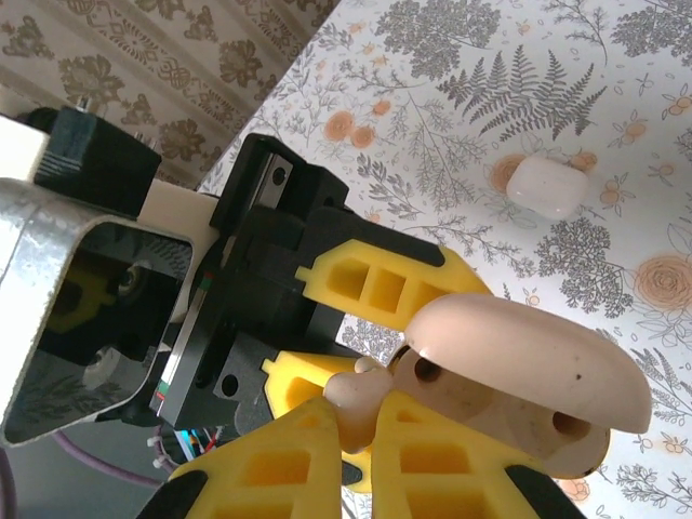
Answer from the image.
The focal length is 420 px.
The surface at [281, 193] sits 145 millimeters from the camera.
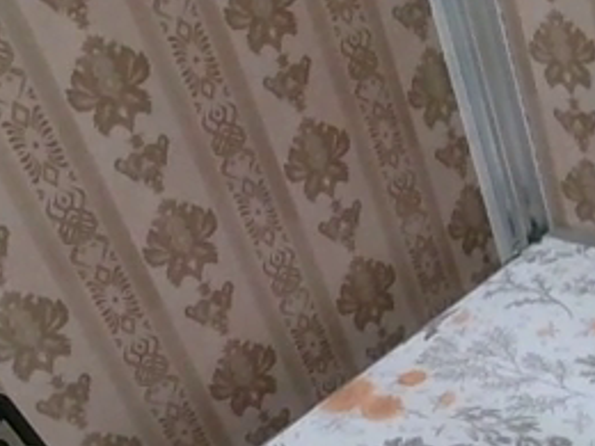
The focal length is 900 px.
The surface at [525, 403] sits 638 millimeters from the camera.
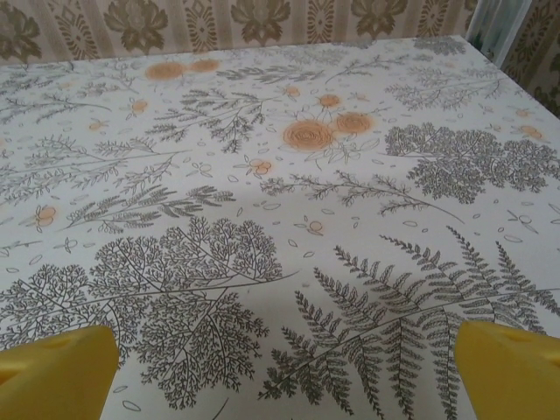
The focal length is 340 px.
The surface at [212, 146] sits 266 millimeters from the camera.
